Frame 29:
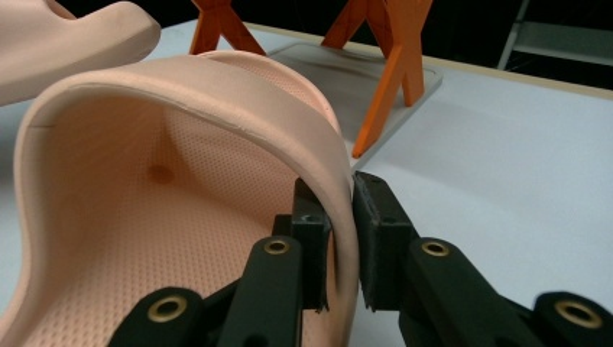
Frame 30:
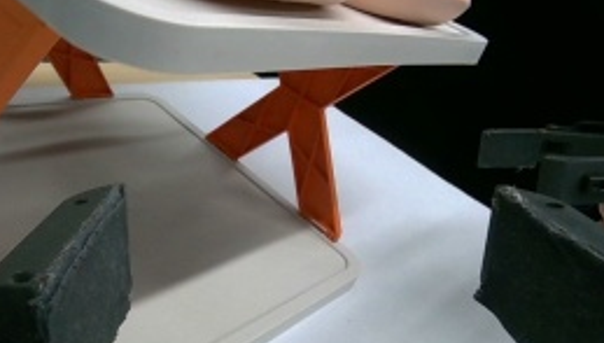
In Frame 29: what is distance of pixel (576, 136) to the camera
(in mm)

About 295 millimetres.

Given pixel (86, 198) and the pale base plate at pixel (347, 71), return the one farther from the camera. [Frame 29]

The pale base plate at pixel (347, 71).

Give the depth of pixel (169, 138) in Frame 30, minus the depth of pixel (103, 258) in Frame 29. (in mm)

283 millimetres.

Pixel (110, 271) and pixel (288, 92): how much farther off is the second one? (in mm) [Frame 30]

About 284 millimetres.

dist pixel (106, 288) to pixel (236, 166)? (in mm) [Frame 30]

About 328 millimetres.

